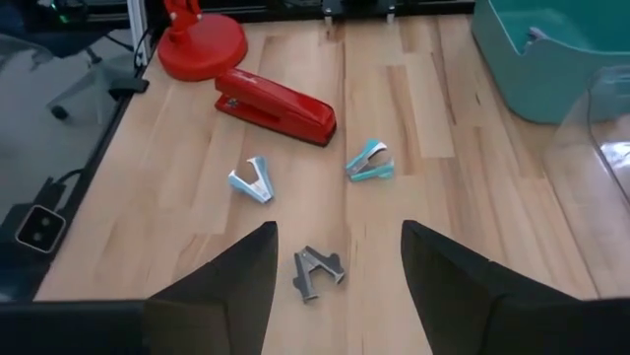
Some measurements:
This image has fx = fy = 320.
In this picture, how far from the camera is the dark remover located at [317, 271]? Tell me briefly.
In this image, the depth of the dark remover located at [317, 271] is roughly 331 mm.
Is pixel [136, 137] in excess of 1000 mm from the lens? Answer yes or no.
no
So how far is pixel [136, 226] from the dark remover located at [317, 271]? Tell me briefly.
distance from pixel [136, 226] to the dark remover located at [317, 271] is roughly 223 mm
